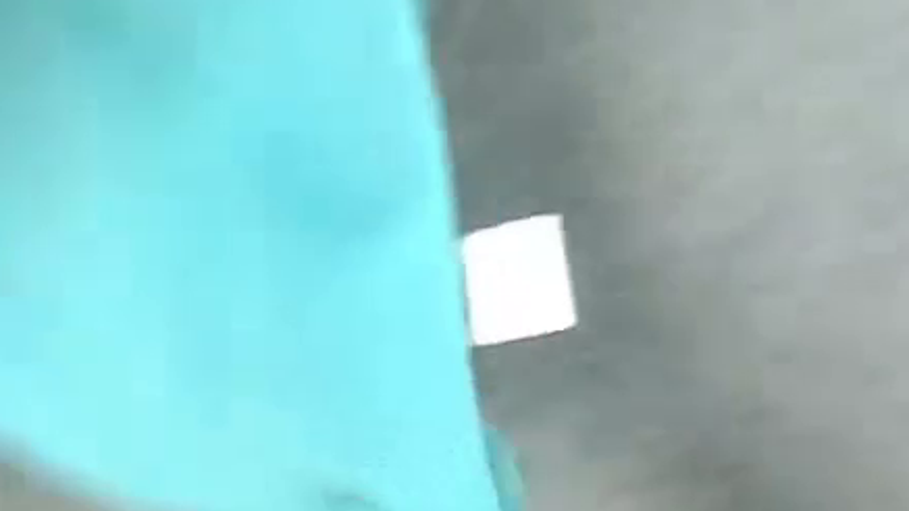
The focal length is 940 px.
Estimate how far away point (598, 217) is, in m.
0.32
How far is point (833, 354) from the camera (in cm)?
35.2
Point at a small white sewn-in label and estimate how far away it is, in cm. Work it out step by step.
Location: (521, 281)
Opposite edges: (507, 221), (526, 340)
Span in pixels = sqrt((526 - 507)^2 + (340 - 221)^2) = 121 px
True span ≈ 4.0 cm
Distance = focal length * true span / span in pixels = 940 * 4.0 / 121 = 31.1 cm
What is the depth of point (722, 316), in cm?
33.8
